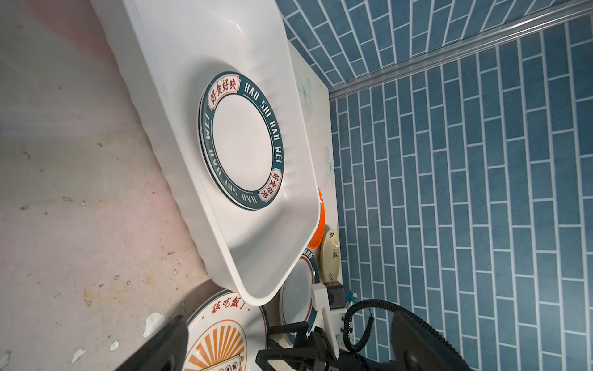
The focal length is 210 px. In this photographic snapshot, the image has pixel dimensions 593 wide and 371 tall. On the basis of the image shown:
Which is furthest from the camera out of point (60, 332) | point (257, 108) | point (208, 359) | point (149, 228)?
point (257, 108)

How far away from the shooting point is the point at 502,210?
1.901 feet

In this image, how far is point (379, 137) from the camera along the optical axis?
73.2cm

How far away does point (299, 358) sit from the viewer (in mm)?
279

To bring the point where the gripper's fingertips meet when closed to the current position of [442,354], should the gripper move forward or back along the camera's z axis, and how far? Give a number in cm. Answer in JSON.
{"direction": "back", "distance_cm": 2.7}

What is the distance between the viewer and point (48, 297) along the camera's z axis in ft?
0.486

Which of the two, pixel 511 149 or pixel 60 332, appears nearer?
pixel 60 332

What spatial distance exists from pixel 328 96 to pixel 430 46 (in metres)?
0.309

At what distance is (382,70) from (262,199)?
65.0 centimetres

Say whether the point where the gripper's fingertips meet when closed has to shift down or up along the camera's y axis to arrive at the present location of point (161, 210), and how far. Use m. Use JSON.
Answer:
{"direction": "up", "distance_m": 0.043}

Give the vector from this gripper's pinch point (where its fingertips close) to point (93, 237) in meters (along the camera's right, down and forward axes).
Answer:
(-0.160, -0.025, 0.077)

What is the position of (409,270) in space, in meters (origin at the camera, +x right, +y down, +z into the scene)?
(0.410, 0.214, 0.704)

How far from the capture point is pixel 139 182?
202 millimetres

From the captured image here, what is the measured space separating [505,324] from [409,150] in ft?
1.756

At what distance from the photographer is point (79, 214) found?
16.5 cm

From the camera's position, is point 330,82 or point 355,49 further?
point 330,82

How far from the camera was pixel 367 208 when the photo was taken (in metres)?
0.761

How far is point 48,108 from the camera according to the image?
15.4cm

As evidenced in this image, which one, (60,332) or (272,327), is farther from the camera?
(272,327)

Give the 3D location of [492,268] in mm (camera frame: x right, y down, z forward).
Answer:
(585, 174, 593)

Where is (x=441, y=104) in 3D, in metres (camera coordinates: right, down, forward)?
(0.473, -0.284, 0.641)

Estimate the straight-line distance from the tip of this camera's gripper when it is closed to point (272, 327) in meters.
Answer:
0.280

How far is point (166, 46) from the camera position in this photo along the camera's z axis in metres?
0.229

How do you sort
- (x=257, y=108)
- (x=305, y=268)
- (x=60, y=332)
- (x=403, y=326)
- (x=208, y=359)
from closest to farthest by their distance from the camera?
(x=403, y=326)
(x=60, y=332)
(x=208, y=359)
(x=257, y=108)
(x=305, y=268)

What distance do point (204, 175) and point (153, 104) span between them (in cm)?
10.3

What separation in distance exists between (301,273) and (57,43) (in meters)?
0.455

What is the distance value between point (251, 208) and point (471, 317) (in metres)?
0.754
